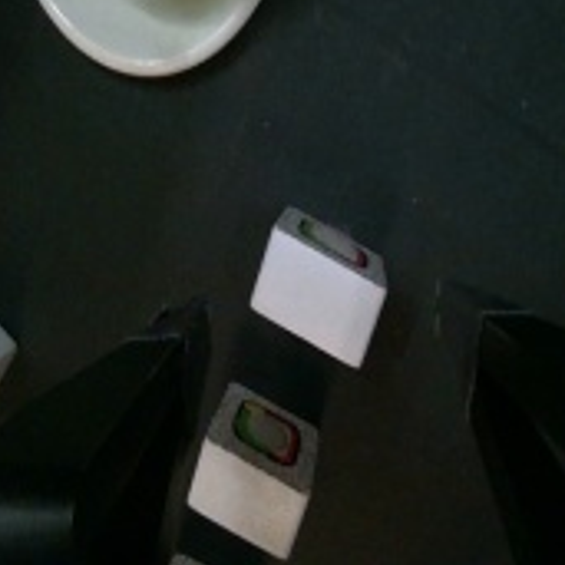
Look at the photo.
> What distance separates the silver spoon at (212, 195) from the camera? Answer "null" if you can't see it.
null
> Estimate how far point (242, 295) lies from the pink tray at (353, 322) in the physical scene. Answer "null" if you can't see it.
null
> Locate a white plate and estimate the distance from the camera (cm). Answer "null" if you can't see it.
(156, 28), 17.6 cm
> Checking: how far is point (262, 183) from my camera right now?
approx. 18.7 cm
